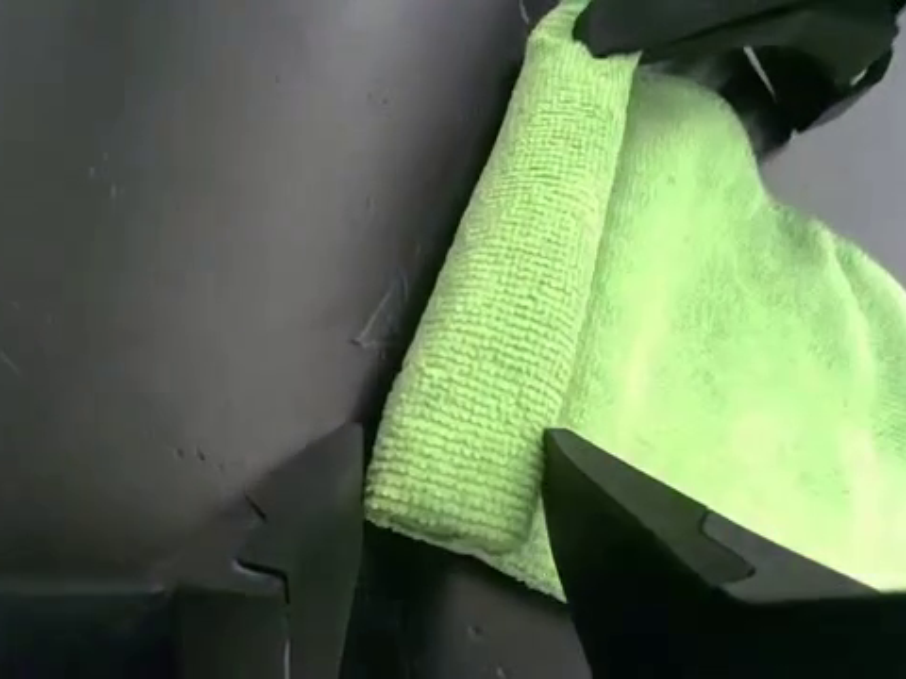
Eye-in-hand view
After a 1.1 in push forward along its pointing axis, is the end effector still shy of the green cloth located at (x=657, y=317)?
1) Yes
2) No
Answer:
1) Yes
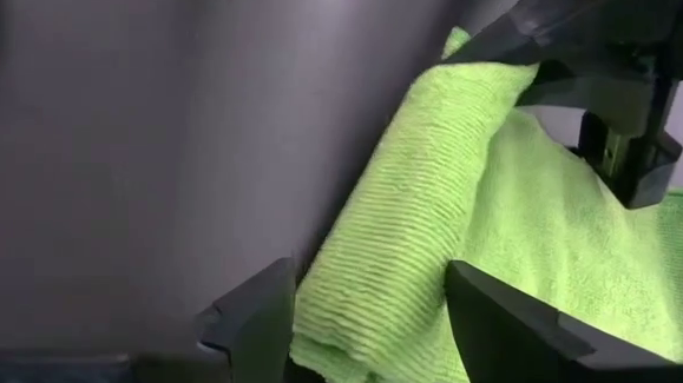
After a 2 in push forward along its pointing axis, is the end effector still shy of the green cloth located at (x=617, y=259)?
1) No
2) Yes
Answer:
2) Yes
